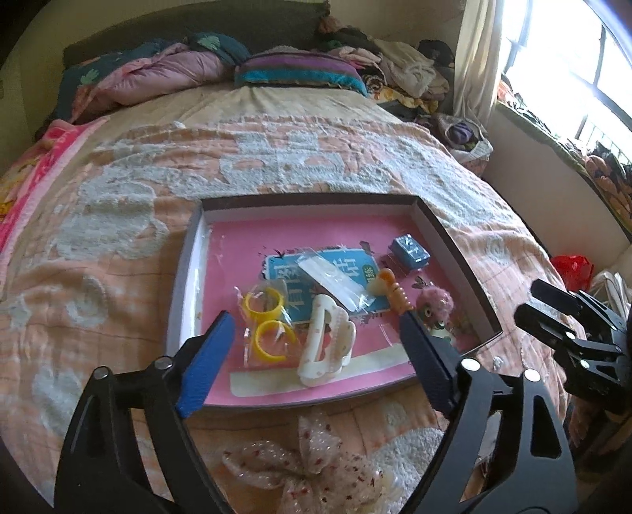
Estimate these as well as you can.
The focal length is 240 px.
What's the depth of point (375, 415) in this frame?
166 millimeters.
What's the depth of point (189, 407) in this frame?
59 millimeters.
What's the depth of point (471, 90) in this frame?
1175 millimeters.
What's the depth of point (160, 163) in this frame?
364 millimeters.
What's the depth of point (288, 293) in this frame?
230 millimeters.
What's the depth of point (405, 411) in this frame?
170 millimeters.
